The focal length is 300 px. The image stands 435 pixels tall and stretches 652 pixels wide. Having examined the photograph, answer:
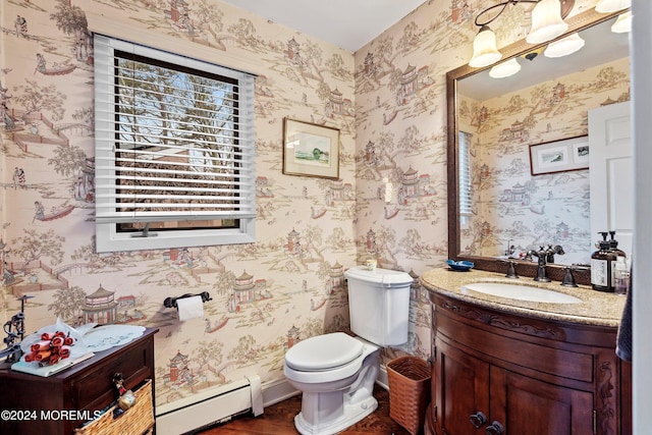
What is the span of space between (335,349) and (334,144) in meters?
1.52

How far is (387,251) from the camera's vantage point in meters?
2.25

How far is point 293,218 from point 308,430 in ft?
4.31

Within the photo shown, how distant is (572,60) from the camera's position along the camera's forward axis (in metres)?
1.36

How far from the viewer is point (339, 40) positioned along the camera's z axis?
2363mm

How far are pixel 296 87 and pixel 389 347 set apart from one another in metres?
2.03

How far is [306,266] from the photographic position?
7.35 ft

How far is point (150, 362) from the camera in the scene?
1459mm

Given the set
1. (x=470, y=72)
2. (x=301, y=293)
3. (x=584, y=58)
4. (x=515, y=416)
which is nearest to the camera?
(x=515, y=416)

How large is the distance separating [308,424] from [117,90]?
2183 millimetres

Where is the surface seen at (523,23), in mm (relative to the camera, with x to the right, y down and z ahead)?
(999, -981, 1511)

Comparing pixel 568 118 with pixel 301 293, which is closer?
pixel 568 118

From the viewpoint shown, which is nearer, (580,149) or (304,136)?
(580,149)

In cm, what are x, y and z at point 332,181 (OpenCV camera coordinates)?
(5, -29, 241)

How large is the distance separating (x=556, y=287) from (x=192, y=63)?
227 centimetres

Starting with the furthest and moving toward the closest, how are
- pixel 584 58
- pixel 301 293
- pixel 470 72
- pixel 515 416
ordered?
pixel 301 293
pixel 470 72
pixel 584 58
pixel 515 416

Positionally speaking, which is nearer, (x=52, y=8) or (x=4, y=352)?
(x=4, y=352)

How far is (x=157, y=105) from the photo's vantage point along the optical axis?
1765mm

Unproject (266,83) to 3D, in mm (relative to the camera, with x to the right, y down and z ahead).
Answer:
(-416, -939, 2080)

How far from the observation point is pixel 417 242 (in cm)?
203

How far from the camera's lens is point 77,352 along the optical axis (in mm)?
1148

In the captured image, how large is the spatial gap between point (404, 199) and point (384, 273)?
545 mm

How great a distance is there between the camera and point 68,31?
1495 millimetres
